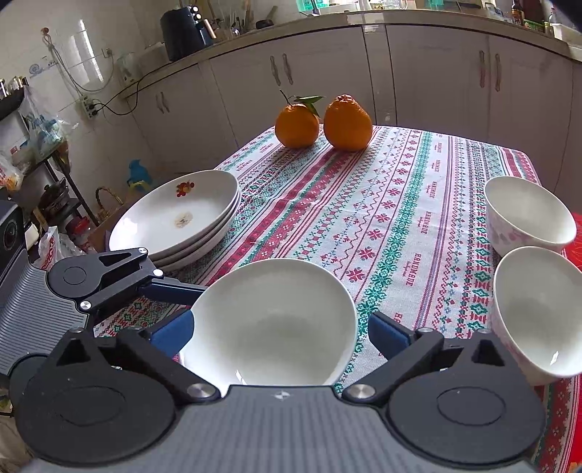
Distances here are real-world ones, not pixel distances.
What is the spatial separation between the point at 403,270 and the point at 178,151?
1.746 m

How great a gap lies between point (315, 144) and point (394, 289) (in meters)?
0.337

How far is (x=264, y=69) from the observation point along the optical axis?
0.993m

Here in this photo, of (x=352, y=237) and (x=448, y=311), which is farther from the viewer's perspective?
(x=352, y=237)

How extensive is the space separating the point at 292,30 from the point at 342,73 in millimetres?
268

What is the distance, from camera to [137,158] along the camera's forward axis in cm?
166.5

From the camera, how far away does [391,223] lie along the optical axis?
10.80 inches

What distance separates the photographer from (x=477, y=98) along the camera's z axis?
26.39 inches

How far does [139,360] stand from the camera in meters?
0.067

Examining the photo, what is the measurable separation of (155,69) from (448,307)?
1.833m

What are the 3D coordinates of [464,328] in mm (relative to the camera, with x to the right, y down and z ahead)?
(143, 61, 171)

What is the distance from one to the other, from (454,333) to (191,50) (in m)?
1.541

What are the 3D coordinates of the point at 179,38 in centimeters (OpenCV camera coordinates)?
(-53.1, -110.0, 100.8)

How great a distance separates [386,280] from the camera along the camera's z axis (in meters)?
0.226

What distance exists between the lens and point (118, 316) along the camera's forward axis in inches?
10.35

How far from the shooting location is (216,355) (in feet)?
0.561

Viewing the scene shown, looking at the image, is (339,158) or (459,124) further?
(459,124)

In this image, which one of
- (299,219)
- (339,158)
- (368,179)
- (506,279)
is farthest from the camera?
(339,158)

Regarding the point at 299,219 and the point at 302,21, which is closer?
the point at 299,219

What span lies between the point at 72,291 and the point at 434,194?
374 millimetres

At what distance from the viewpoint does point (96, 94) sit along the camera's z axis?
124.9 centimetres

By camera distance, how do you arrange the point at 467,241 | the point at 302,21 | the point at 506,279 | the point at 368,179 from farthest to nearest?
the point at 302,21 → the point at 368,179 → the point at 467,241 → the point at 506,279

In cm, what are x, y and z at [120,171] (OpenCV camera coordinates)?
(-111.8, -54.0, 157.5)
